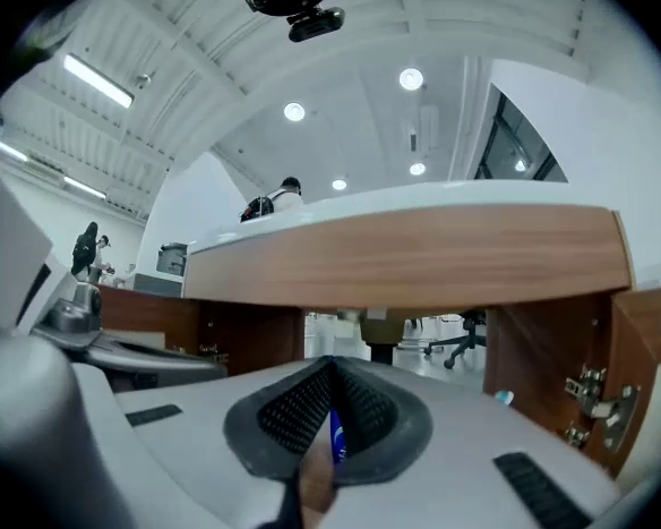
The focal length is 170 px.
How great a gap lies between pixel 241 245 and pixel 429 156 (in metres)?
6.482

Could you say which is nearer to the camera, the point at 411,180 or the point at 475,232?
the point at 475,232

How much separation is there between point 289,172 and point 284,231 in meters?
6.911

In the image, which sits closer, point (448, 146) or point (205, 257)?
point (205, 257)

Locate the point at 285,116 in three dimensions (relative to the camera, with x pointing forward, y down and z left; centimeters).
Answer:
(393.4, -420.5, 129.1)

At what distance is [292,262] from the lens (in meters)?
0.150

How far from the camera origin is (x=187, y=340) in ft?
0.669

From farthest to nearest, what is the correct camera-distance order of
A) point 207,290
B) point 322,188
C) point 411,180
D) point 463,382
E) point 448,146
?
point 322,188 > point 411,180 > point 448,146 > point 463,382 > point 207,290

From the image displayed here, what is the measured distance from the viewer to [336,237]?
0.138 metres

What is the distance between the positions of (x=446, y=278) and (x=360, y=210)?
0.276 feet

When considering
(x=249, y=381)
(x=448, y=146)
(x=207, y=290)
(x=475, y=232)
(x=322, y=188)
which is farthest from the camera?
(x=322, y=188)

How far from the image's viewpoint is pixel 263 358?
0.375m

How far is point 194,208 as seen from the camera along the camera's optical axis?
2704 mm

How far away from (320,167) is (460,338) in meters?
6.293

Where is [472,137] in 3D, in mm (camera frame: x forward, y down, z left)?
(3022, -3314, -3604)

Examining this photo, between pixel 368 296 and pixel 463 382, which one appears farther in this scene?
pixel 463 382

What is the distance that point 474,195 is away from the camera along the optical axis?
0.336ft

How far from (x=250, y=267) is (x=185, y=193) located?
372.9cm

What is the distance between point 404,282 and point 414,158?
647.6 cm

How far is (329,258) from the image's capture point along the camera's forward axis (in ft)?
0.445

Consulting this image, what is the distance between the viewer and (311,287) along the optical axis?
5.36 inches

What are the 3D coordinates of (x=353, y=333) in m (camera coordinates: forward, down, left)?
(2.127, 0.906, -0.301)

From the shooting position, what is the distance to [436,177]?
16.864ft
